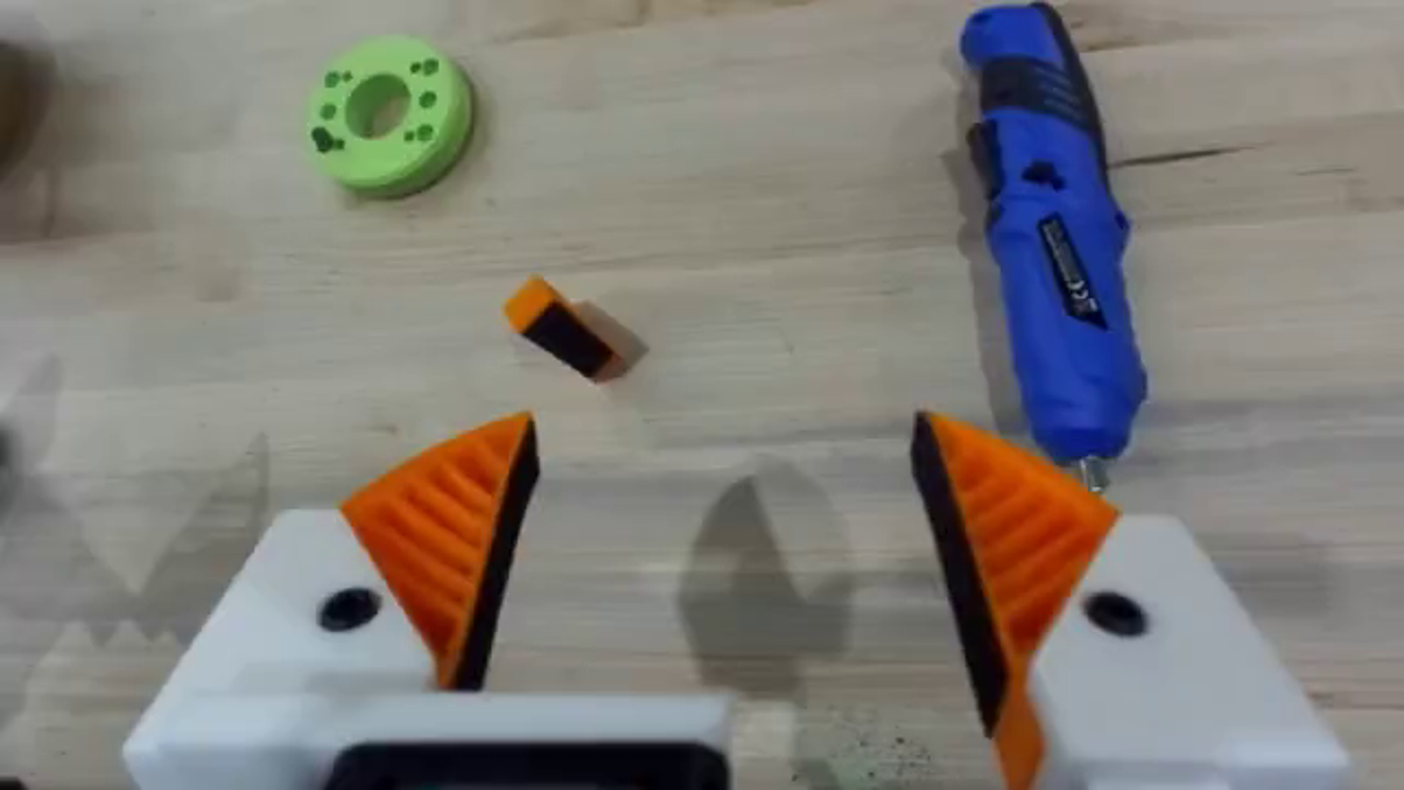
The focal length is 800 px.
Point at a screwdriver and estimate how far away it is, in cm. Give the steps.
Pixel: (1058, 220)
Edge pixels: (992, 257), (1129, 228)
Size in the image = √((1129 - 992)² + (257 - 228)²) = 140 px
Physical size ≈ 5.6 cm
Depth = focal length · physical size / size in the image = 800 · 5.6 / 140 = 32.0 cm
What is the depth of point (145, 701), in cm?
39.7
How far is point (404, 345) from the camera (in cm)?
41.0
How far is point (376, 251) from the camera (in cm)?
42.5
